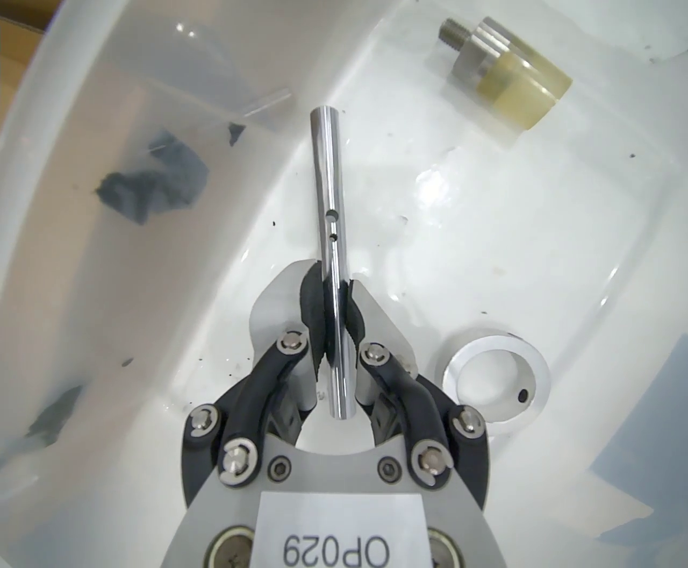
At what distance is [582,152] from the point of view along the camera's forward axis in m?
0.11

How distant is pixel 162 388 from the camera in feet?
0.47

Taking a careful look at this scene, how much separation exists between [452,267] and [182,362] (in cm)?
15.1

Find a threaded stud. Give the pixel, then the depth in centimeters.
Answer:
(510, 80), 10.5 centimeters

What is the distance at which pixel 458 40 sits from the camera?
0.346ft

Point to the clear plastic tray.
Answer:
(538, 242)

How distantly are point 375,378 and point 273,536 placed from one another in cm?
4.7

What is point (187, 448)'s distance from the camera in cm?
6.5

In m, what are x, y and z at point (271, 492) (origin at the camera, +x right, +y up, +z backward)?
(-0.014, -0.044, -0.054)

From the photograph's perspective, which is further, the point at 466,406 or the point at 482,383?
the point at 482,383

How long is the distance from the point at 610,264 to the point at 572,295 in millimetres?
24

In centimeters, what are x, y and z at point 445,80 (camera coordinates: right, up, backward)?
(5.2, 9.8, -11.5)

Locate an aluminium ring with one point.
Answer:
[538,384]

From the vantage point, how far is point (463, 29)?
102 millimetres

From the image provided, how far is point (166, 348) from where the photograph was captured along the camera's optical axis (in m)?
0.14

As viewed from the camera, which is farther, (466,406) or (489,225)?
(489,225)

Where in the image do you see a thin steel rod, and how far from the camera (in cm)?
(331, 214), 11.8 cm

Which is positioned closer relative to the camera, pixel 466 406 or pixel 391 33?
pixel 466 406

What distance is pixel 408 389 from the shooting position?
76 mm

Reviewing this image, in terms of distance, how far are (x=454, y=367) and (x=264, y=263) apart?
0.11 m

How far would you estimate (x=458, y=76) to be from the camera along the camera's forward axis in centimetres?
11.4
